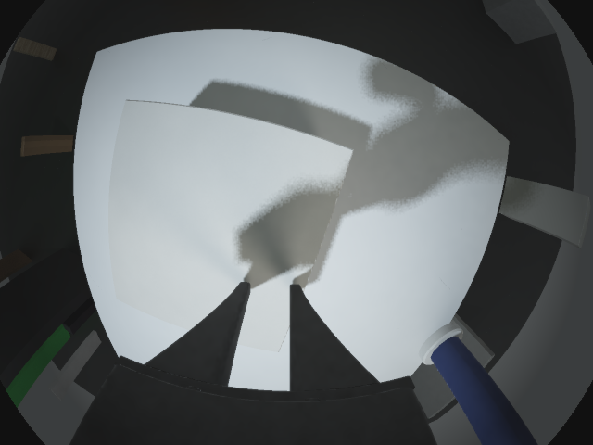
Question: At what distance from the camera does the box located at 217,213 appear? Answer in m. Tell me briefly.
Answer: From the lens, the box located at 217,213 is about 0.104 meters away.

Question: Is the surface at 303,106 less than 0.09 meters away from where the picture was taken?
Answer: Nope.

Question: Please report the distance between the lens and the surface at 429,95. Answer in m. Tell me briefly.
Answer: Relative to the camera, the surface at 429,95 sits at a depth of 0.160 meters.

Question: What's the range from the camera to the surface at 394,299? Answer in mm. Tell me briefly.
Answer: The range from the camera to the surface at 394,299 is 225 millimeters.

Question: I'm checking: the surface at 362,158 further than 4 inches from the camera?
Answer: Yep.

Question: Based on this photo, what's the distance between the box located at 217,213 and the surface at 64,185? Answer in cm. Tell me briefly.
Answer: The box located at 217,213 and the surface at 64,185 are 163.8 centimeters apart.

